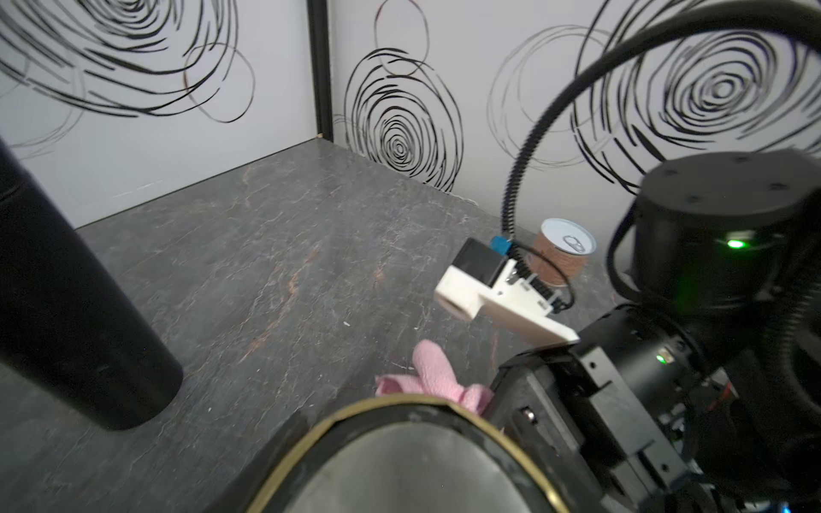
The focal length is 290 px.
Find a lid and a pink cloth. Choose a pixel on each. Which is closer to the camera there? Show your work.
Lid: pixel (562, 232), depth ≈ 41.3 cm
Pink cloth: pixel (434, 381), depth ≈ 18.4 cm
Depths: 18.4 < 41.3
Answer: pink cloth
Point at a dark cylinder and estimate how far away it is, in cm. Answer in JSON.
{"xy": [78, 340], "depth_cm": 18.0}
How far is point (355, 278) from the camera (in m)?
0.388
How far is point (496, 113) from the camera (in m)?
0.508
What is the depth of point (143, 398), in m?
0.232
